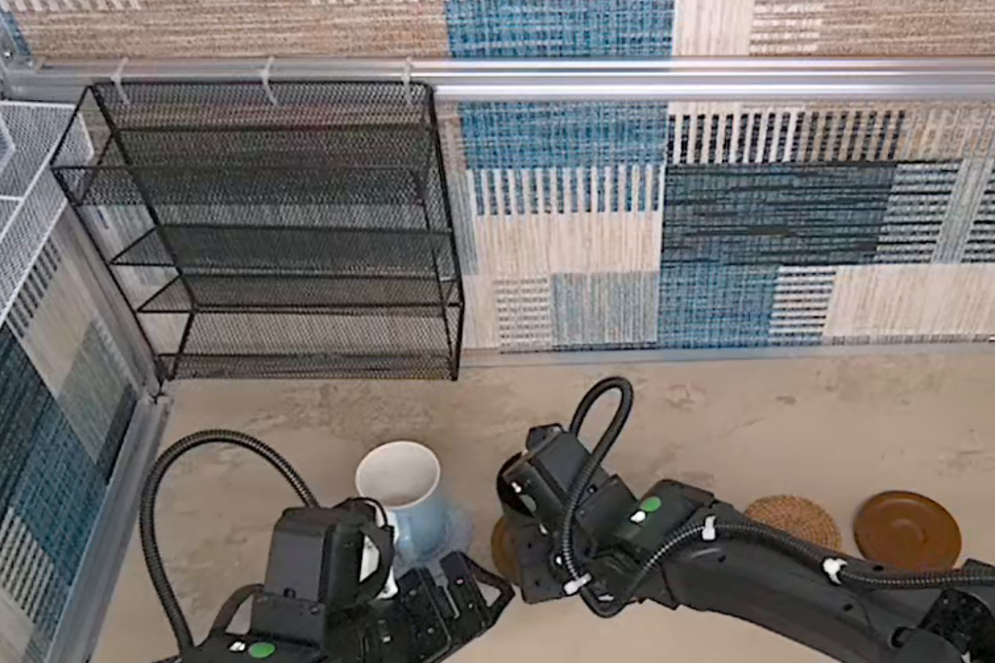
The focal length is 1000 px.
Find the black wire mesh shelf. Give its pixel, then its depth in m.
(257, 228), 1.119 m
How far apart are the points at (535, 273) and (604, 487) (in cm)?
49.8
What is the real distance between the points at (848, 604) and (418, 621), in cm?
32.6
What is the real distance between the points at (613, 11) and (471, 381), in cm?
46.1
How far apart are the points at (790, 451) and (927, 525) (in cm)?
17.8
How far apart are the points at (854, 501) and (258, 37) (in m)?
0.758
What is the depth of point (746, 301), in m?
1.216
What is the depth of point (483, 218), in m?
1.119
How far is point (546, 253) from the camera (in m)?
1.156
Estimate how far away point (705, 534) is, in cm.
64.8
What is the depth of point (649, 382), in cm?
120.3
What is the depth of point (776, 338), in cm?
125.9
